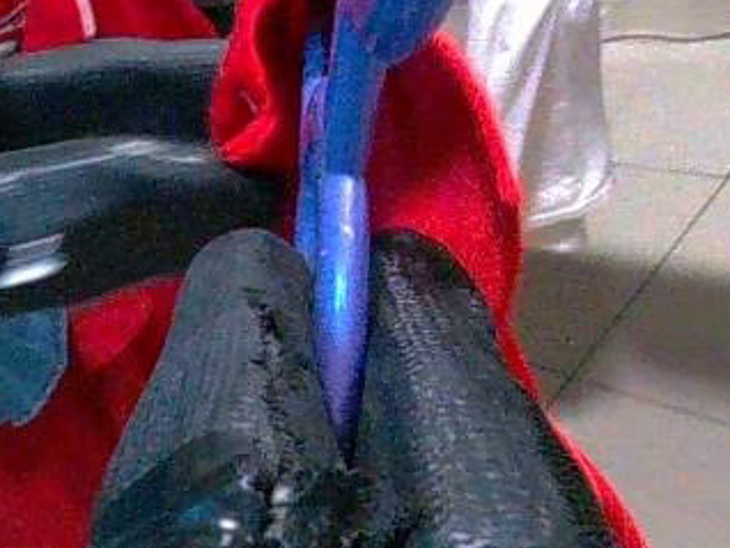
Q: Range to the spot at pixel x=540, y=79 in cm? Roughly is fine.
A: 75 centimeters
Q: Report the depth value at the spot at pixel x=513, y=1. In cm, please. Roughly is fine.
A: 71 centimeters
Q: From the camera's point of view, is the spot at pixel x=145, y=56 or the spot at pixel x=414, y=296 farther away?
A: the spot at pixel x=145, y=56
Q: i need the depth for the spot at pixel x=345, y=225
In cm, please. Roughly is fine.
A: 8 centimeters
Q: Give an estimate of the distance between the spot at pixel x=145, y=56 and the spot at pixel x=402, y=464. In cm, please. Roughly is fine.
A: 10 centimeters
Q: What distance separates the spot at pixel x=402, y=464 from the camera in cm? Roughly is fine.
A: 7 centimeters
